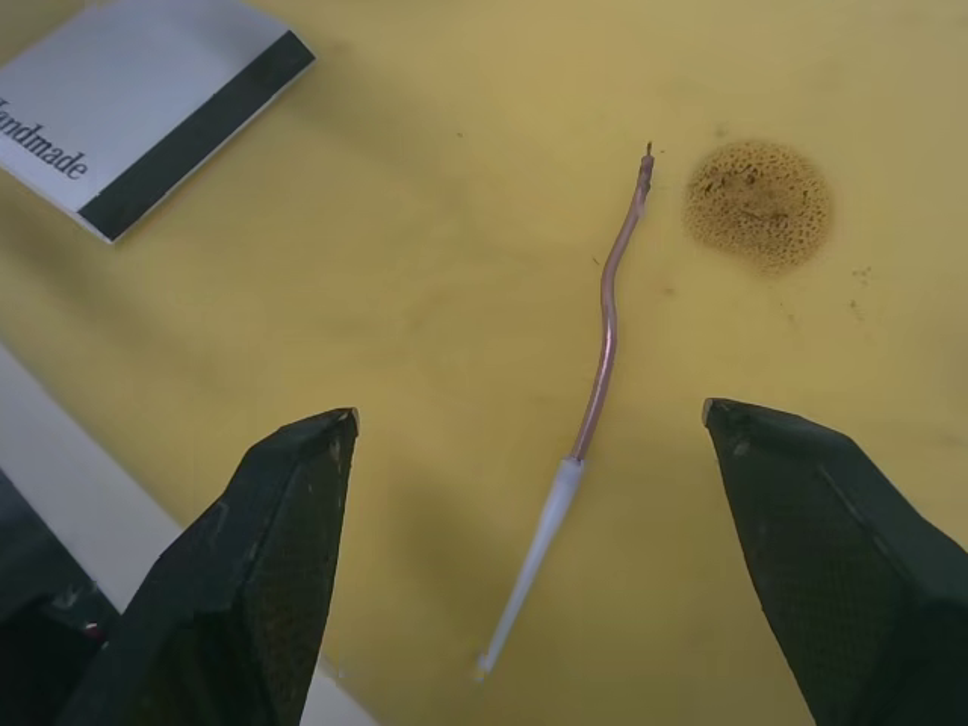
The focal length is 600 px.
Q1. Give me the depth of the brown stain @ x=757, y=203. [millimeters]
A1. 154 millimeters or so.

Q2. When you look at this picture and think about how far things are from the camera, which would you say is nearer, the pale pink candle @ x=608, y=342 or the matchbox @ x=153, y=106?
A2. The pale pink candle is closest.

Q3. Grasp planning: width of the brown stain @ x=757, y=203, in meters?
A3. I'd say 0.037 meters.

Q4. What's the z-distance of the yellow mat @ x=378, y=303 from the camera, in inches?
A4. Depth: 5.9 inches.

